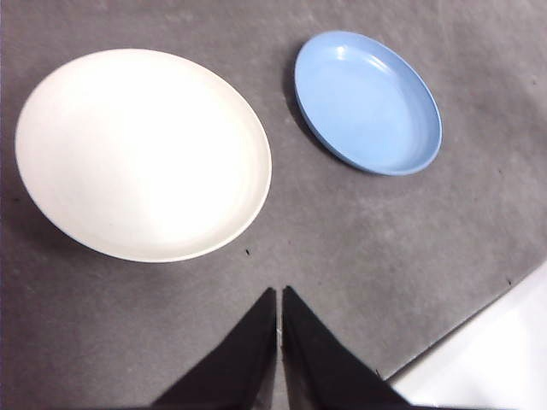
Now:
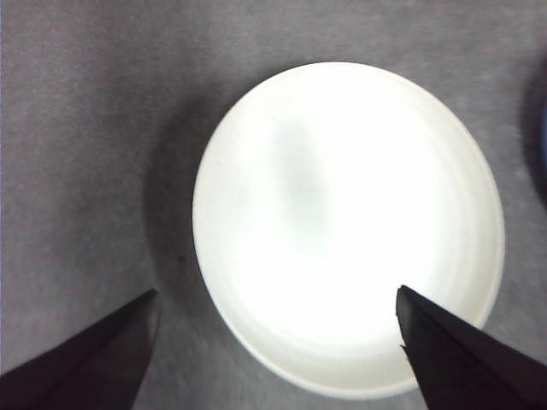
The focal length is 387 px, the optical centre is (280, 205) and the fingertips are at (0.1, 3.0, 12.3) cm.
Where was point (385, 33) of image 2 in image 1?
[170, 36]
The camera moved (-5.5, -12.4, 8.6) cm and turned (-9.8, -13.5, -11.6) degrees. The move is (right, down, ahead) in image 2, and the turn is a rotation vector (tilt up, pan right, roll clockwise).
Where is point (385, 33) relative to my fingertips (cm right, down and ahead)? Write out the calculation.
Match in image 1: (170, 36)
Lens distortion: small
Without the rotation = (170, 36) rotated by (9.8, 13.5, 11.6) degrees = (303, -55)
Parallax in y = -55 - 33 = -88 px
Pixels from centre = -55 - 205 = -260 px
Depth = (focal length · move down - pixels from centre · move ahead) / parallax = (387 · (-12.4) - (-260) · 8.6) / (-88) = (-4798.8 - (-2236)) / (-88) = -2562.8 / (-88) = 29.1 cm
Right of the camera ≈ 7.8 cm
Down from the camera ≈ -12.8 cm
Offset = (right, down, depth) - fingertips = (7.8, -12.8, 29.1) - (0.1, 3.0, 12.3) = (7.7, -15.8, 16.8) cm
Between the fingers? no
